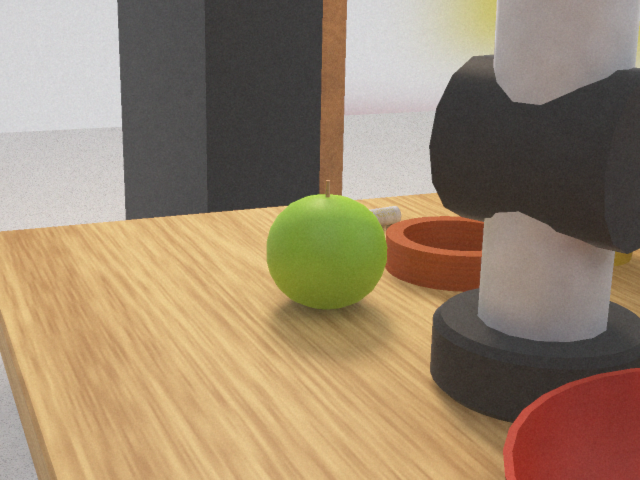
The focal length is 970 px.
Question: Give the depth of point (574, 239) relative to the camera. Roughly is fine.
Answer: 437 mm

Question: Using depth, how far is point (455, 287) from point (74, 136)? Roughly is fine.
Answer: 4278 mm

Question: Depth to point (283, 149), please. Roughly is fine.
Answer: 1566 mm

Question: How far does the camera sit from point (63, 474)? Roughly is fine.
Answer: 395 mm

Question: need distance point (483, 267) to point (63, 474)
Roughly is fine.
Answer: 216 mm

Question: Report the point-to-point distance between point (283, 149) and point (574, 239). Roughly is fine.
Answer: 1152 mm

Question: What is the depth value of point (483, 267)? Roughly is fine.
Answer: 472 mm

